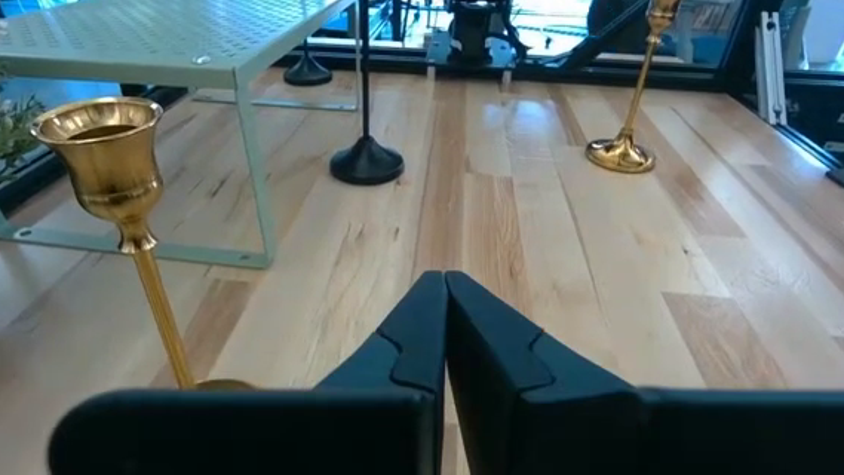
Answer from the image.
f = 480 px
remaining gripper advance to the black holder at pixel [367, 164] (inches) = 13.4
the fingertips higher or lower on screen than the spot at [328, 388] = higher
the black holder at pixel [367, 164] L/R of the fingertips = left
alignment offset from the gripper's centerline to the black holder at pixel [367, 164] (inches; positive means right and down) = [-1.7, 2.2]
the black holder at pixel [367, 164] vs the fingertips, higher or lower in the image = higher
